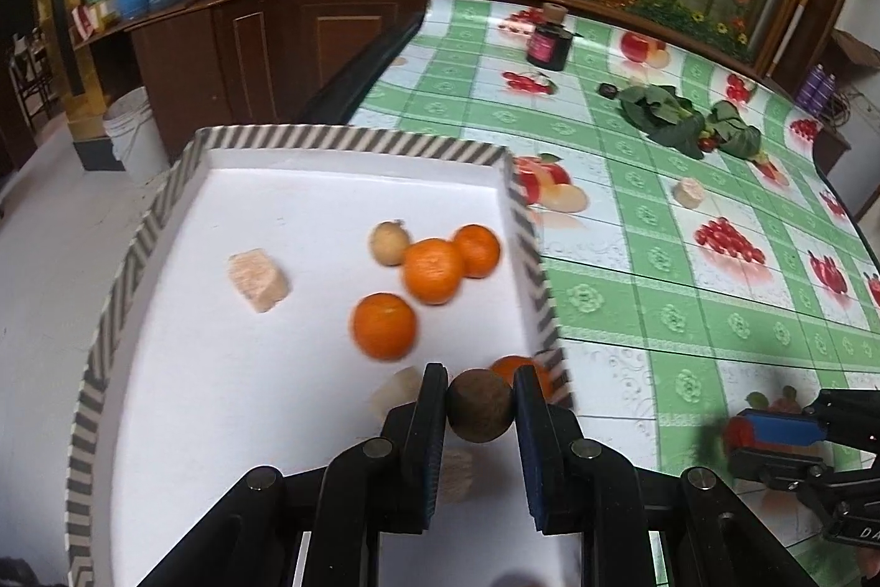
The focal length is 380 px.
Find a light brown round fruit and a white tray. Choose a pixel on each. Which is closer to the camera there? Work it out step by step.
Light brown round fruit: at (388, 240), depth ≈ 20.0 cm
White tray: at (215, 389), depth ≈ 14.9 cm
Compare the depths: 14.9 < 20.0
Closer to the camera: white tray
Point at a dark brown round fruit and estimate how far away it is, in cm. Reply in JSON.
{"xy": [477, 397], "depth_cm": 10.8}
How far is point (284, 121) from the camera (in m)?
1.291
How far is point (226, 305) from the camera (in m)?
0.174
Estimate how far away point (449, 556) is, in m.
0.134
